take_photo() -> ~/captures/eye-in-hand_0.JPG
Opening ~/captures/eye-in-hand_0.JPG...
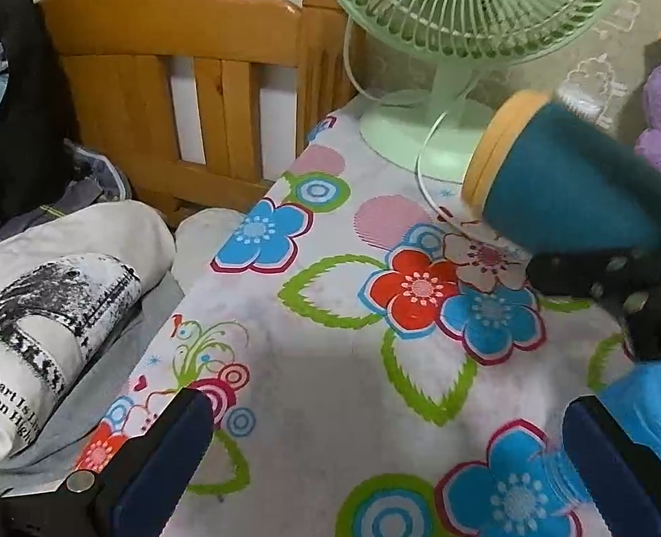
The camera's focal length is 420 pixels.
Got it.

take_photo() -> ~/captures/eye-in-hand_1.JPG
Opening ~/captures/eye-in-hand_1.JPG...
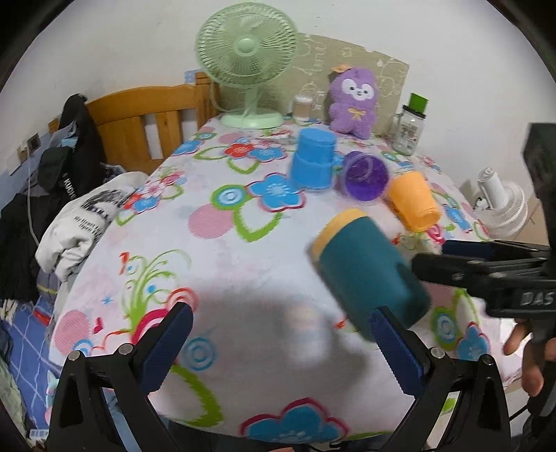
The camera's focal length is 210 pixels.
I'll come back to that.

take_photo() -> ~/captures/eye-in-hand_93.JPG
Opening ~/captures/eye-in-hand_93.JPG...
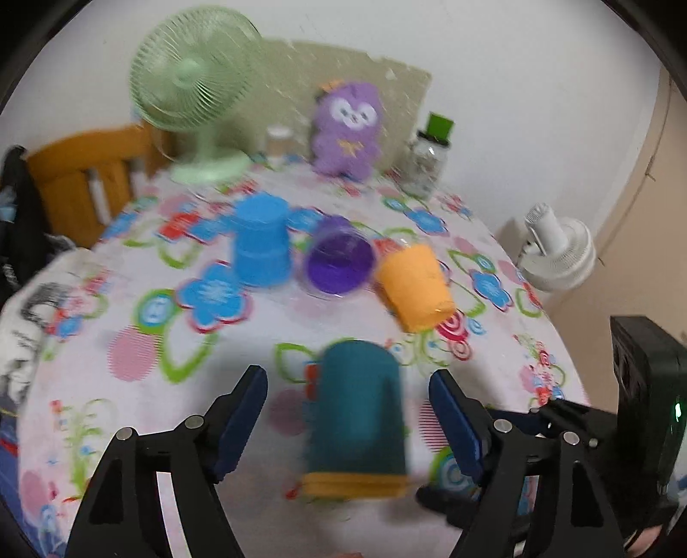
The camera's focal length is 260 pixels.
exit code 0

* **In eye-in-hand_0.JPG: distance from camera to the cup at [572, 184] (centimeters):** 13.4
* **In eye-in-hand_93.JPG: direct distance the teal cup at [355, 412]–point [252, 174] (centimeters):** 46.5
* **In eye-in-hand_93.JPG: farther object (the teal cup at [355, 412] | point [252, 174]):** point [252, 174]
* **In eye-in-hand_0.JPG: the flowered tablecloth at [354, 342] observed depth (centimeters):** 24.3
